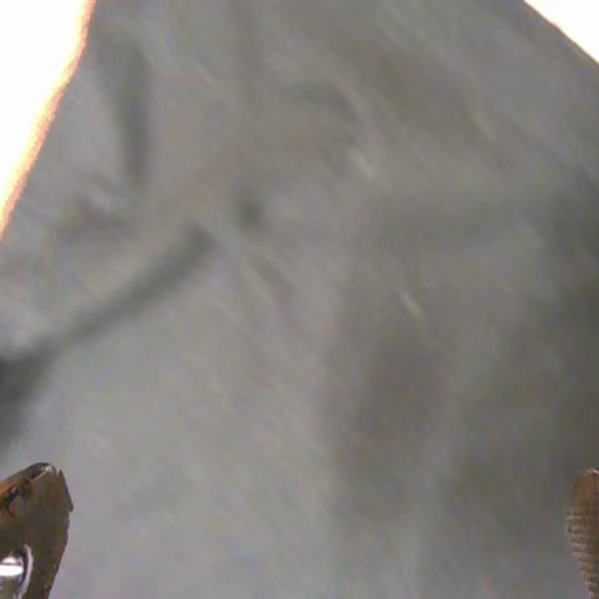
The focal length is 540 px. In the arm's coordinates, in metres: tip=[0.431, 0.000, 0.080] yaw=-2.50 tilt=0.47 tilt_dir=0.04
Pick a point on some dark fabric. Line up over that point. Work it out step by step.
Dark fabric: pixel (383, 290)
Going straight down, the gripper lands at: (426, 363)
Gap right in the image ≈ -0.015 m
Gap up in the image ≈ 0.022 m
Image right, in the arm's axes = (cos(yaw), sin(yaw)) = (cos(-2.50), sin(-2.50)) = (-0.801, -0.598)
Image up, in the arm's axes = (-sin(yaw), cos(yaw)) = (0.598, -0.801)
Move = gap right * image right + gap up * image up = -0.015 * (-0.801, -0.598) + 0.022 * (0.598, -0.801) = (0.025, -0.009) m
Target = tip + move = (0.431, 0.000) + (0.025, -0.009) = (0.456, -0.009) m
Length of the move = sqrt(0.025^2 + (-0.009)^2) = 0.027 m
Lined up before the move (within 0.02 m)? 0.027 >= 0.02, so no
